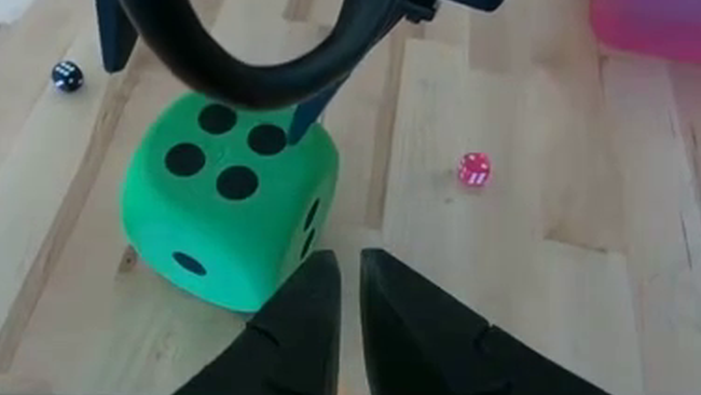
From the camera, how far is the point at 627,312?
1.059ft

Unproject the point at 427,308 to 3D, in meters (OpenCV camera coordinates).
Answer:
(0.010, 0.015, 0.082)

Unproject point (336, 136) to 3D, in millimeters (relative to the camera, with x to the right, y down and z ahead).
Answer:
(-9, -37, 364)

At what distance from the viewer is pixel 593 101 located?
402 mm

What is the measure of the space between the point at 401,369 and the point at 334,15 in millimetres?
373

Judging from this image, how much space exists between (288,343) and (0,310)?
0.274 metres

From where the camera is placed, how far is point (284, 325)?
74 millimetres

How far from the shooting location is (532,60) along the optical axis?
16.41 inches

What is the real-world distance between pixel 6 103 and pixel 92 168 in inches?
3.08

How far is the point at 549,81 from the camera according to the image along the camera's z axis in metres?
0.408

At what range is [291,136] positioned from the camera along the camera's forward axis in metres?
0.256

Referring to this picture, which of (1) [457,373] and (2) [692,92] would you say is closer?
(1) [457,373]

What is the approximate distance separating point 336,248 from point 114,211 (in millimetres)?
122

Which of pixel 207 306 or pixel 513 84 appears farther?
pixel 513 84

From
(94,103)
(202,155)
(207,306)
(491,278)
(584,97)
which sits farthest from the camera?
(584,97)

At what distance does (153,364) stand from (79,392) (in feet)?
0.114

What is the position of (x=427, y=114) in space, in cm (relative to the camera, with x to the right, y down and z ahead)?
(4.7, -5.2, 38.1)

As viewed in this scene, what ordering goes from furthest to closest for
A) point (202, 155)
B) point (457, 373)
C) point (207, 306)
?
point (207, 306), point (202, 155), point (457, 373)

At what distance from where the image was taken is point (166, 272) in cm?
26.9

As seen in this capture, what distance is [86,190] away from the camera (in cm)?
32.5

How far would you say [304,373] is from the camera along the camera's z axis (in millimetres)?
63

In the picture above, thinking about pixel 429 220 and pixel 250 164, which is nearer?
pixel 250 164
